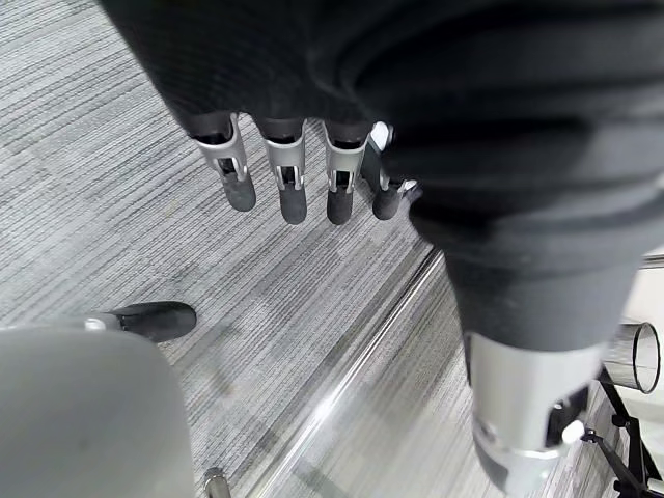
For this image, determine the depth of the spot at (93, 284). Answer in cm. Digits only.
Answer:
45.1
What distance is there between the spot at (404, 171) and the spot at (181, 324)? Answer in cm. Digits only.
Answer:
48.7
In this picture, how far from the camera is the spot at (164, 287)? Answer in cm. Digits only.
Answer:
48.5
